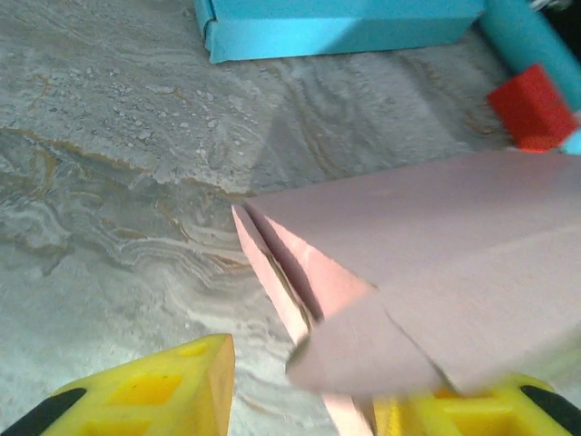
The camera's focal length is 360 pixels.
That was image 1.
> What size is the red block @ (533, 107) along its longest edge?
Around 6 cm, longest side.
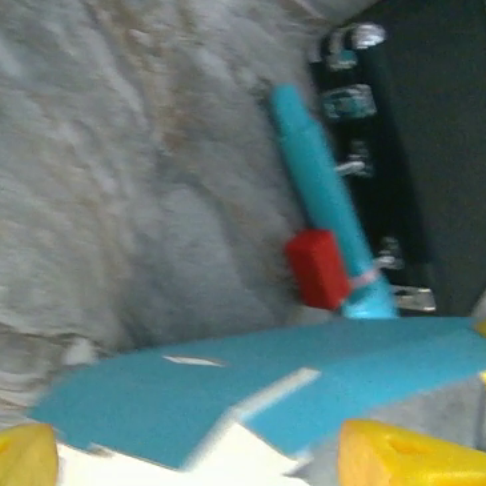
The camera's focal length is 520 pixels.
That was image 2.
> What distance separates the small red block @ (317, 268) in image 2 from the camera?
About 41 cm from the camera.
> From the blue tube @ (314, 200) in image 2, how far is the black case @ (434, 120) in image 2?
They're about 13 cm apart.
